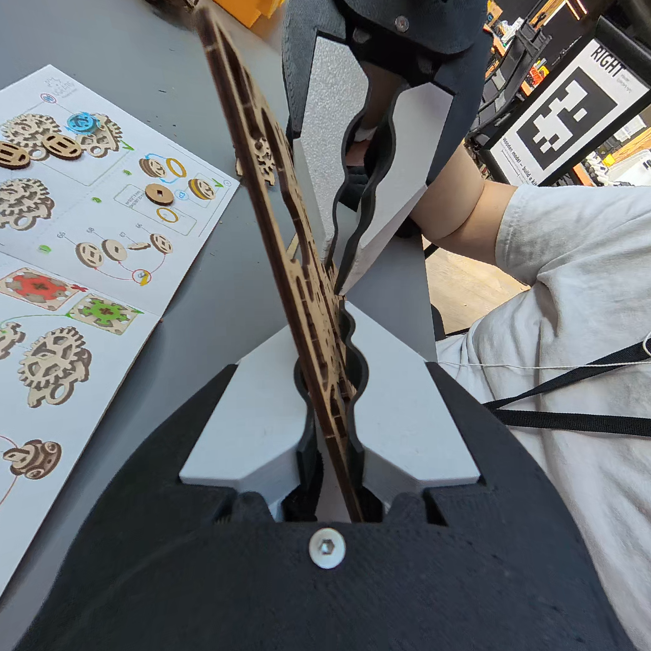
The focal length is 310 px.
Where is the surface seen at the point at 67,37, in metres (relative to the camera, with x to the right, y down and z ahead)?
(-0.199, -0.223, 0.253)

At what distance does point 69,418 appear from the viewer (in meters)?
0.142

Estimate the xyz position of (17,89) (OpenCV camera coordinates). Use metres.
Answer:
(-0.198, -0.152, 0.212)

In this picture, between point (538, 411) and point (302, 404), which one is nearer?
point (302, 404)

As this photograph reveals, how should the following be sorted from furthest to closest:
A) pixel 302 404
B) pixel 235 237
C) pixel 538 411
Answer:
pixel 538 411 > pixel 235 237 > pixel 302 404

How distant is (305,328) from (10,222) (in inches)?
7.79

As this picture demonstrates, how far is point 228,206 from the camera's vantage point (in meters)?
0.266

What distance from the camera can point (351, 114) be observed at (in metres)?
0.134

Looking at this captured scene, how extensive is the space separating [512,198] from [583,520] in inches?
13.12

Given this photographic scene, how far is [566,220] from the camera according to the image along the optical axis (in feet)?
1.102

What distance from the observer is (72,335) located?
154 millimetres

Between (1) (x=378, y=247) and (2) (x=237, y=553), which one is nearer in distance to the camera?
(2) (x=237, y=553)

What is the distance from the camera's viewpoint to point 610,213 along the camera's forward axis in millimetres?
313

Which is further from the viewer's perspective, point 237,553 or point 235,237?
point 235,237

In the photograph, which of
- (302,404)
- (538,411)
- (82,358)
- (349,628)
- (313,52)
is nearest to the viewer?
(349,628)

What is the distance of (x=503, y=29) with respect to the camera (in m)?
3.602

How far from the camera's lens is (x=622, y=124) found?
0.586 meters

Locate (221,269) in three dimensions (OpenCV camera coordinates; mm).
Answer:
(-76, -41, 234)

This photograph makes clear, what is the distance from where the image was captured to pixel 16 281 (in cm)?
15.7

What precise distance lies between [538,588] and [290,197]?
10.8 centimetres

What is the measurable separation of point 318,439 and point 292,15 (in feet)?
0.728

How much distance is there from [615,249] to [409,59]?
11.47 inches

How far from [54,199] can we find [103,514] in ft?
0.682
